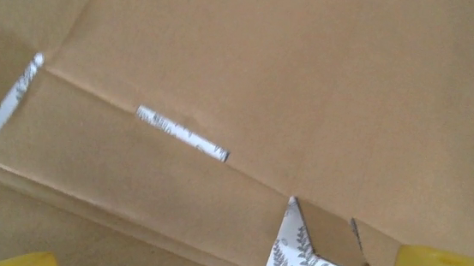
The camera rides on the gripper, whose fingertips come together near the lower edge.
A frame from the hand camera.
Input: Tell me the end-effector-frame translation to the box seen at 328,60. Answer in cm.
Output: 7.5 cm right, 2.2 cm up and 16.6 cm forward
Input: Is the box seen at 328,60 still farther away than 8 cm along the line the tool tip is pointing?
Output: yes
